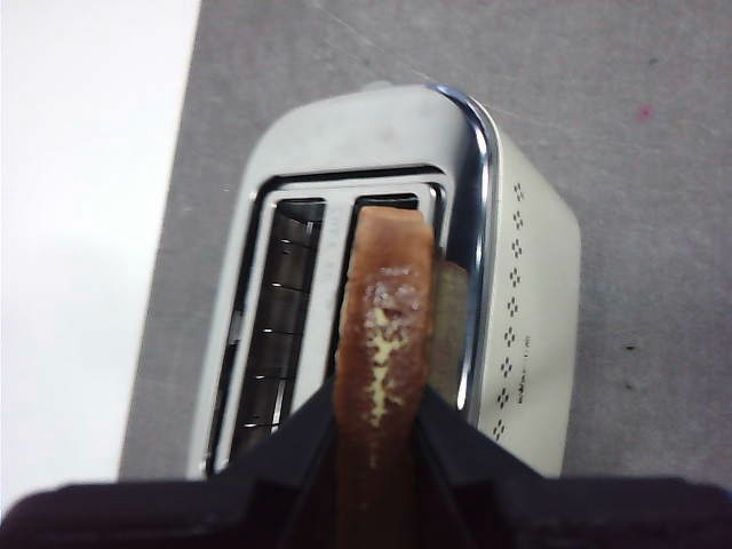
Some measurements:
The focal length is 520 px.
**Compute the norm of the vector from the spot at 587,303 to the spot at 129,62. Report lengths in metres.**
0.572 metres

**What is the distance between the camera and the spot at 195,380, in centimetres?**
56.7 centimetres

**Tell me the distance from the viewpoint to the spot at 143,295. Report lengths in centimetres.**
63.3 centimetres

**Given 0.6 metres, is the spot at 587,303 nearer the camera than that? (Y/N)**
Y

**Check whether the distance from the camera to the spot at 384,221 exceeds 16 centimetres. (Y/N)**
N

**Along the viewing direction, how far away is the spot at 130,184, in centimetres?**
61.7 centimetres

